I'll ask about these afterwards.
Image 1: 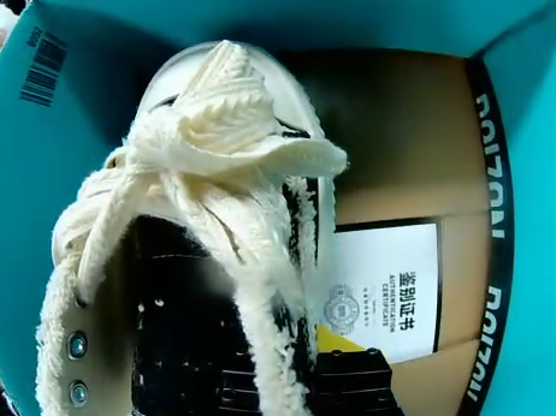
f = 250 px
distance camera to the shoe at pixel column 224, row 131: 6.9cm
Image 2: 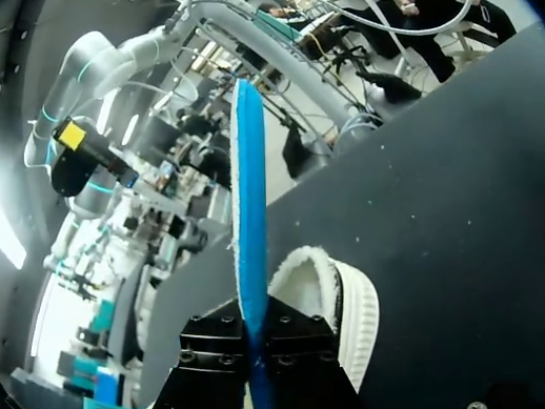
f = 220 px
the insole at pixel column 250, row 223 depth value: 7.6cm
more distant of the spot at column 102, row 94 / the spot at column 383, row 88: The spot at column 383, row 88
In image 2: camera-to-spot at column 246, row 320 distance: 7.8cm
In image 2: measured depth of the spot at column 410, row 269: 13.1cm
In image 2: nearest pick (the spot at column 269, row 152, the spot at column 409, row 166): The spot at column 409, row 166
